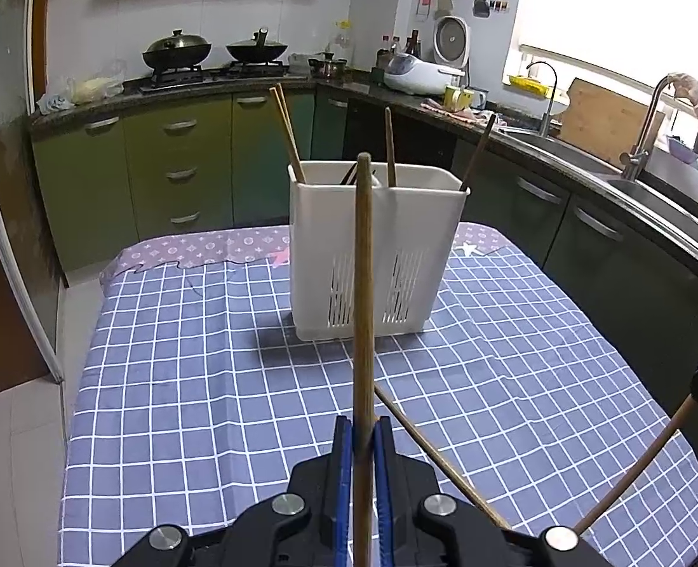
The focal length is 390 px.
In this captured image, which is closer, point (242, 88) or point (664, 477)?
point (664, 477)

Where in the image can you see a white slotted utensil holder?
(381,251)

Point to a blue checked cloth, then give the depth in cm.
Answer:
[212, 400], 30.4 cm

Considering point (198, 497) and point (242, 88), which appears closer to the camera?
point (198, 497)

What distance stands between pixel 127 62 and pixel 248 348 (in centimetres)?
200.3

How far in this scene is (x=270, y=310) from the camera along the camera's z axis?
0.407 meters

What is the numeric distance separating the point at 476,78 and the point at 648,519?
5.924ft

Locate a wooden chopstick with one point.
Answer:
[364,312]

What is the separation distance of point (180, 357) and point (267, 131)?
61.94 inches

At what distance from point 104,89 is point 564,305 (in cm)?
187.3

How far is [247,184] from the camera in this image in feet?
5.913

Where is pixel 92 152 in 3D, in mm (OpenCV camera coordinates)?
(-1042, -573, 1288)

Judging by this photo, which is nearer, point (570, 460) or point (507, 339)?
point (570, 460)

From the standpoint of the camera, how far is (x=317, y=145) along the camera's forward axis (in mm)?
1812

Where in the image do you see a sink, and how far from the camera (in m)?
(660, 203), 0.887 m

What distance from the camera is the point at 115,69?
1511mm

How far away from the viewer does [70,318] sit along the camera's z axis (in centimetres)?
136.1

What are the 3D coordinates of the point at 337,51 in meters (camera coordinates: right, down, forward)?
(-0.078, -1.432, 2.092)

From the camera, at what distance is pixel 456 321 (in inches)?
16.58

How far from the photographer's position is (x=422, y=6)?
167.4 centimetres

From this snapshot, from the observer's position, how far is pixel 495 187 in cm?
102.8
